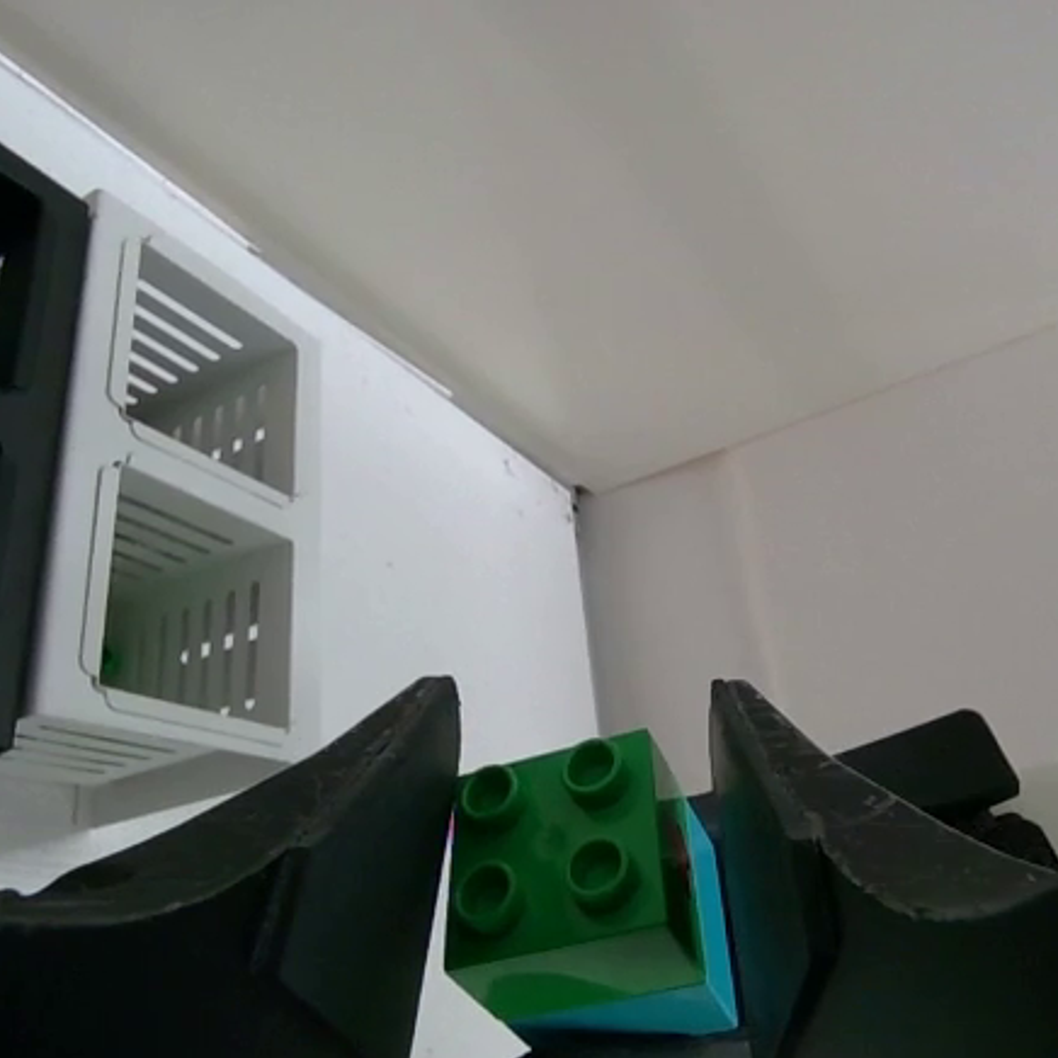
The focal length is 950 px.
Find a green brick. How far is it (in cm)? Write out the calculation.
Location: (569, 903)
Opposite edges: (539, 757), (585, 1005)
Size in pixels = √((585 − 539)² + (1005 − 757)²) = 252 px
True size ≈ 3.4 cm
Distance from the camera = focal length × true size / size in pixels = 950 × 3.4 / 252 = 12.8 cm
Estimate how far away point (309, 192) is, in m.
0.587
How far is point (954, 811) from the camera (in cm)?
20.2
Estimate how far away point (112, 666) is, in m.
0.390
